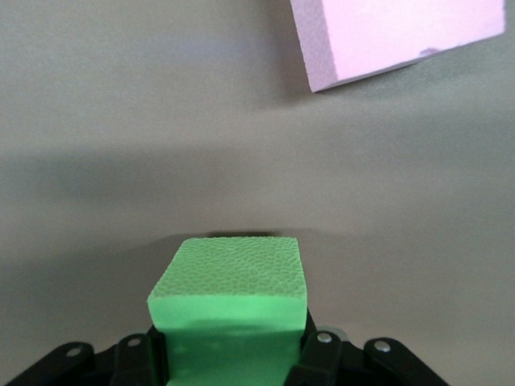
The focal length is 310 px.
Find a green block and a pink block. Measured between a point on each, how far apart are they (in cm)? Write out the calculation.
Green block: at (228, 303), depth ≈ 11.4 cm
Pink block: at (352, 39), depth ≈ 10.8 cm
Gap in the image plane ≈ 10.4 cm
Depth gap = 11.4 - 10.8 = 0.6 cm
Straight-line distance = √(gap in the image plane² + depth gap²) = √(10.4² + 0.6²) = 10.4 cm
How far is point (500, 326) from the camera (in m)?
0.208
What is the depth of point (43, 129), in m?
0.173
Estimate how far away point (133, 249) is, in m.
0.192
